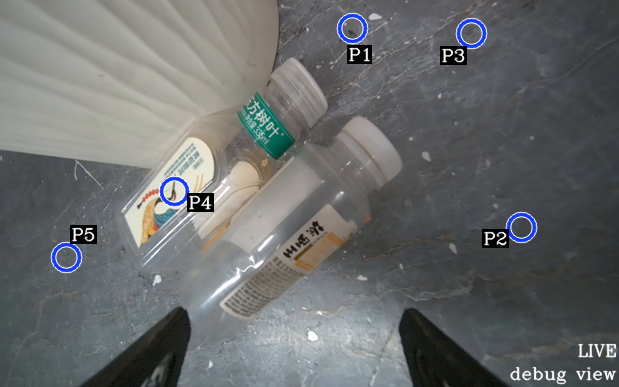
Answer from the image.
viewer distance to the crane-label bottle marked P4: 13.5 cm
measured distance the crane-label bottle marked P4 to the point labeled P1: 17.1 cm
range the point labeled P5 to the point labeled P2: 44.2 cm
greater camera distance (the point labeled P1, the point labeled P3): The point labeled P1
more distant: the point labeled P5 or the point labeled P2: The point labeled P5
